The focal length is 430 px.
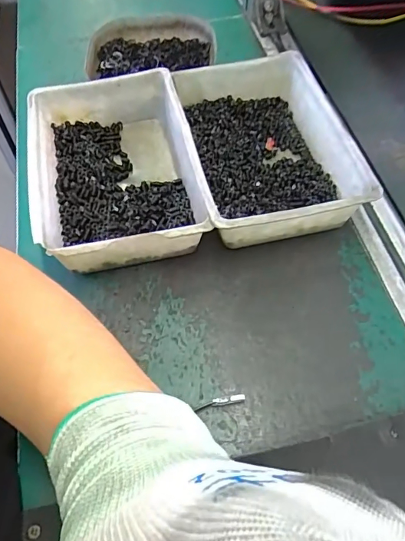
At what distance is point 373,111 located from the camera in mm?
645

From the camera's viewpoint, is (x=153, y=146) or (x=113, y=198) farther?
(x=153, y=146)

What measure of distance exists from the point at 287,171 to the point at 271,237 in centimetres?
7.8

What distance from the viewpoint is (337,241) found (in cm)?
38.1

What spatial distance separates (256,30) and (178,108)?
232 mm

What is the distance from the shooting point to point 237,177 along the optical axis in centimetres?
39.5

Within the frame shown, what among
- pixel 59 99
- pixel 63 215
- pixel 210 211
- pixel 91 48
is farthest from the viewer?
pixel 91 48

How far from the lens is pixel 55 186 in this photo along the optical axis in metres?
0.391

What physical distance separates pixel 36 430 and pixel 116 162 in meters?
0.274

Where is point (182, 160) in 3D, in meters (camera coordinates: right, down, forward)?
(-0.019, -0.103, 0.407)

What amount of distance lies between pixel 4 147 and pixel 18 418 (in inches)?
25.36

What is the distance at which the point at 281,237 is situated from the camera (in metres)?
0.376

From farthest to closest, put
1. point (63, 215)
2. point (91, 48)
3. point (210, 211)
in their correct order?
point (91, 48)
point (63, 215)
point (210, 211)

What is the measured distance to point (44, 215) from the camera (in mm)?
349

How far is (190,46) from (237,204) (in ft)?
0.850

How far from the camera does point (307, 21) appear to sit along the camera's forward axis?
52.8 cm

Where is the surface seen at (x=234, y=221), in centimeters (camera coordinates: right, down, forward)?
(2.4, -3.7, 32.9)

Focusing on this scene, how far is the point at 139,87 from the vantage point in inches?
17.14

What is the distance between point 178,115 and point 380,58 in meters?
0.323

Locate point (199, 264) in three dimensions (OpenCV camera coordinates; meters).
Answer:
(-0.003, -0.005, 0.375)

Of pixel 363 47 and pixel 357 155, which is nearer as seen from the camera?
pixel 357 155

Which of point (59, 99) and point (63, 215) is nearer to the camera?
point (63, 215)

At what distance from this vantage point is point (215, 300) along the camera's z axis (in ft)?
1.187
